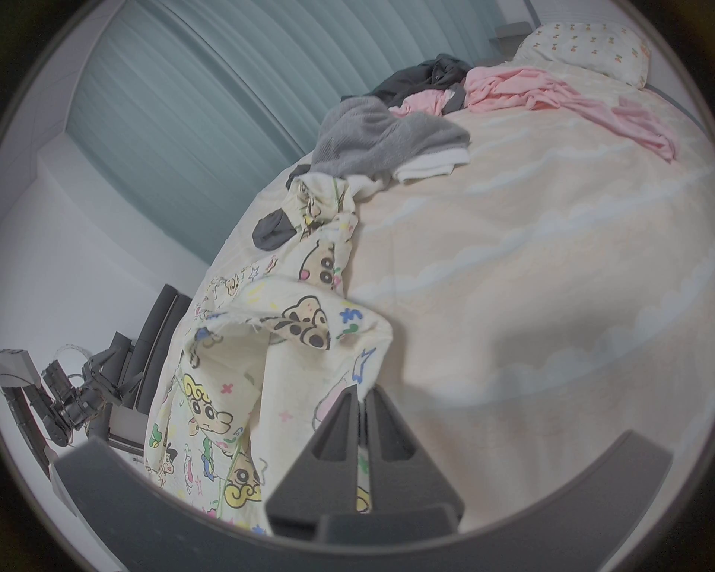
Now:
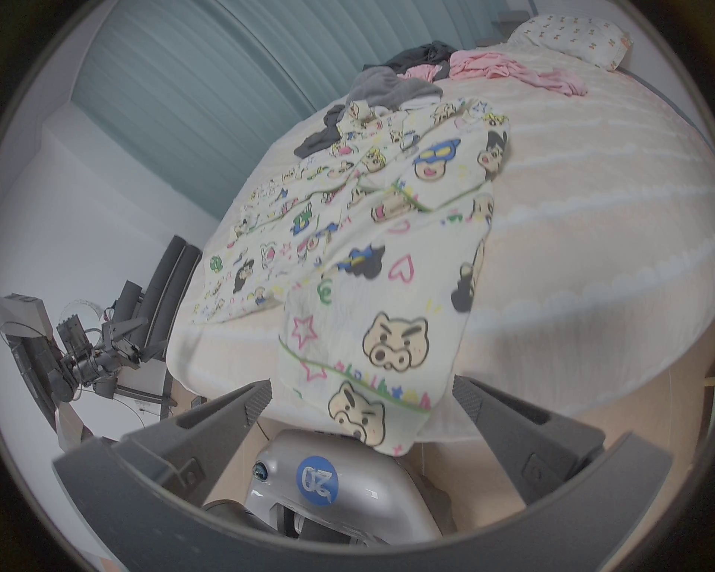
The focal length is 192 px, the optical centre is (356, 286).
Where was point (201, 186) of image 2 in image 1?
[192, 233]
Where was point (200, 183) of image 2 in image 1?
[191, 230]
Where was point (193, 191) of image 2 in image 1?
[185, 237]
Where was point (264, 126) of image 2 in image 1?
[251, 173]
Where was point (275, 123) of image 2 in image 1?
[263, 169]
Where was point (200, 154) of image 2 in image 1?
[189, 201]
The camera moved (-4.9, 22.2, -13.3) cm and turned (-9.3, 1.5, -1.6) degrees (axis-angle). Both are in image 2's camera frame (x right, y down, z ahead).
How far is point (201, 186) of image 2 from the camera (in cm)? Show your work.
In image 1: (192, 233)
Lens distortion: too large to triangulate
Depth ~ 150.7 cm
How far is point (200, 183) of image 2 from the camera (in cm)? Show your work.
In image 1: (191, 230)
Lens distortion: too large to triangulate
Depth ~ 147.8 cm
